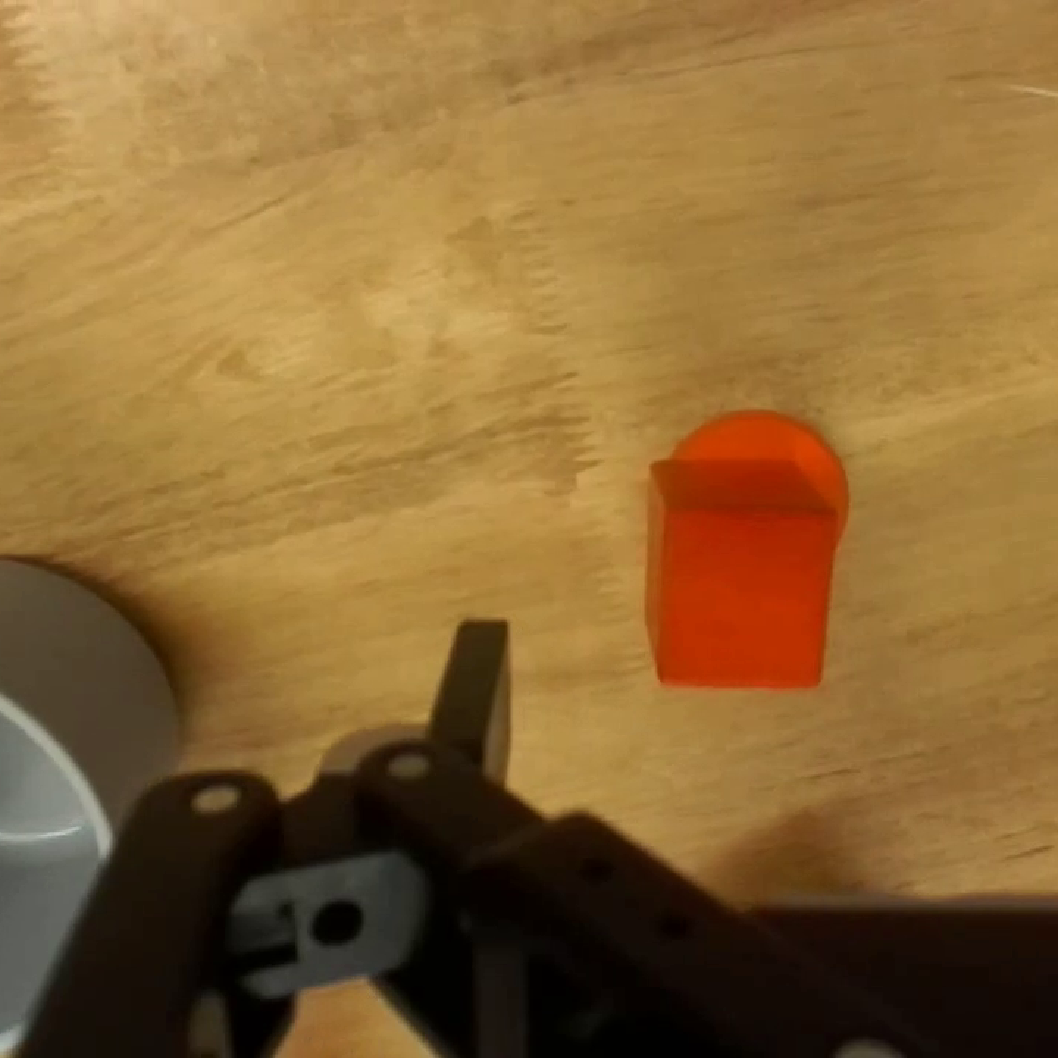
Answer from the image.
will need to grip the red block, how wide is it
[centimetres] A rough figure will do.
3
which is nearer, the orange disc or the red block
red block
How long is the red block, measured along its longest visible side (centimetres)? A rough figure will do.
4
